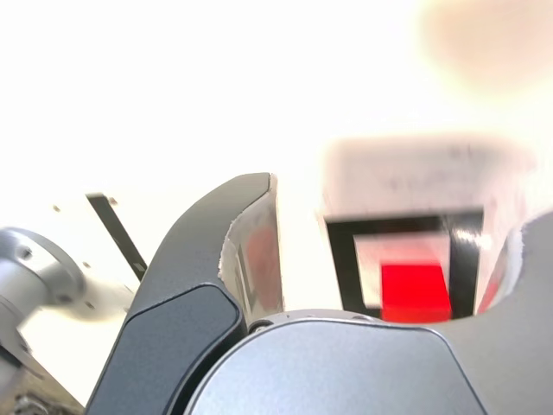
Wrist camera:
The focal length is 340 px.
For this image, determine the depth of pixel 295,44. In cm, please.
17.8 centimeters.
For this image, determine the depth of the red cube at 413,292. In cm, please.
21.6 centimeters.
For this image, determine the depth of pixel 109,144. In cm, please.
24.2 centimeters.
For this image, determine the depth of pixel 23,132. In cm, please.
25.5 centimeters.
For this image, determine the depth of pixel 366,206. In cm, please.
22.1 centimeters.
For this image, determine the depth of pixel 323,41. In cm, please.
17.4 centimeters.
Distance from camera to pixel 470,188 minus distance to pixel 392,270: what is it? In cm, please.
-3.8 centimeters.
